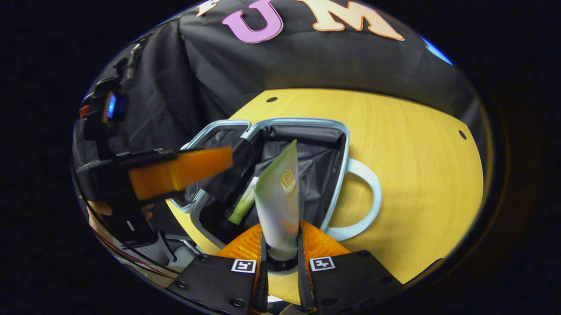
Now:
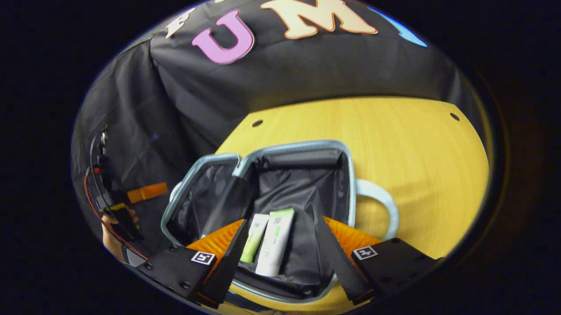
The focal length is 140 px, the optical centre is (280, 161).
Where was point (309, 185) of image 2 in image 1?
[307, 158]
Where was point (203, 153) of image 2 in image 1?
[215, 119]
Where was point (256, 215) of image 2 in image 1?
[254, 177]
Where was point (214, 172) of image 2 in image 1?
[223, 136]
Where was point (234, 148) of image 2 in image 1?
[246, 117]
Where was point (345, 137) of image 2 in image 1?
[350, 125]
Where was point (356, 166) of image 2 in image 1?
[353, 149]
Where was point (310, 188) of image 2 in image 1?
[308, 161]
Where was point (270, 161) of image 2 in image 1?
[277, 131]
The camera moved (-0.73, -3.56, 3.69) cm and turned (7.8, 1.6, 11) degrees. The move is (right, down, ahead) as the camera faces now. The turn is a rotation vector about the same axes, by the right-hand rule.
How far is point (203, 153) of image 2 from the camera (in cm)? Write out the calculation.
Same point in image 1: (215, 119)
Lens distortion: too large to triangulate
Estimated depth ≈ 79.7 cm
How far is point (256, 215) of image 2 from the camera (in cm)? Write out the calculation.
Same point in image 1: (254, 177)
Lens distortion: too large to triangulate
Estimated depth ≈ 29.3 cm
